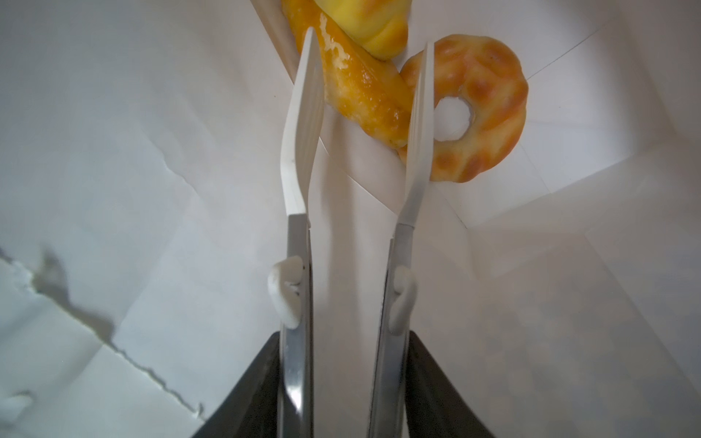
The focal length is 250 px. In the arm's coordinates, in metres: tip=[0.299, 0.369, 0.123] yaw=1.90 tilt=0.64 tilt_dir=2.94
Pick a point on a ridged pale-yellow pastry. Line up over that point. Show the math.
Ridged pale-yellow pastry: at (373, 20)
Going straight down, the gripper lands at: (341, 350)
Gap right in the picture ~ 0.032 m
Gap up in the picture ~ 0.158 m
Picture right, in the arm's axes = (cos(yaw), sin(yaw)) = (cos(1.90), sin(1.90)) = (-0.323, 0.946)
Picture up, in the arm's axes = (-sin(yaw), cos(yaw)) = (-0.946, -0.323)
Move = gap right * picture right + gap up * picture up = 0.032 * (-0.323, 0.946) + 0.158 * (-0.946, -0.323) = (-0.160, -0.021) m
Target = tip + move = (0.299, 0.369) + (-0.160, -0.021) = (0.139, 0.348) m
Length of the move = sqrt((-0.160)**2 + (-0.021)**2) = 0.161 m
Lined up to begin with (within 0.02 m)? 0.161 >= 0.02, so no
